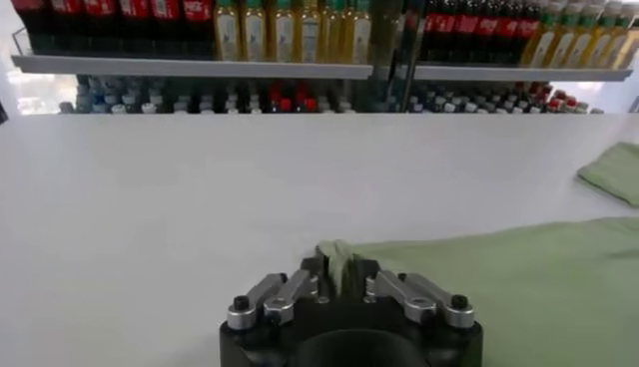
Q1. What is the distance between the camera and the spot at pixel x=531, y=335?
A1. ~249 mm

